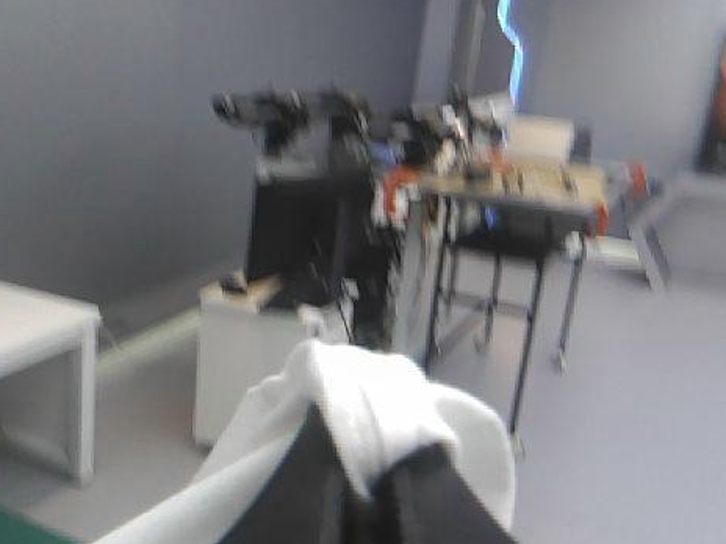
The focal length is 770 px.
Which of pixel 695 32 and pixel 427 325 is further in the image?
pixel 695 32

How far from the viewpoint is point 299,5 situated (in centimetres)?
403.5

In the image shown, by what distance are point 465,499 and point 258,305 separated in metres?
2.27

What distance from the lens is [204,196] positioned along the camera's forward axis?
145.87 inches

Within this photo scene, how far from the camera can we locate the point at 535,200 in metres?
2.67

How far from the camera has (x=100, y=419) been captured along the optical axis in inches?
108.43

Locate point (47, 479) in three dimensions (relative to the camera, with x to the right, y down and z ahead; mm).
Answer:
(-966, 635, 2395)

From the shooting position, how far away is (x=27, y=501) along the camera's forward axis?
2.28 m

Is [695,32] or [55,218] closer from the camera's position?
[55,218]

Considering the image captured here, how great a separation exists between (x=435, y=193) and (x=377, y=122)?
0.65m

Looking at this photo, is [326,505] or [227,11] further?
[227,11]

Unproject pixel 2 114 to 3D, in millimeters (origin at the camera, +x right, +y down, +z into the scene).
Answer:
(-1178, -514, 2522)

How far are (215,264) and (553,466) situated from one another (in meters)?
2.07

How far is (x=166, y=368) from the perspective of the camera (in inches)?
125.19

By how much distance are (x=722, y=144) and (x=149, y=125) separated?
3338 mm

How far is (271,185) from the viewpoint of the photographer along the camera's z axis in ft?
7.05

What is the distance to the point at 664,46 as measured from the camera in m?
4.74
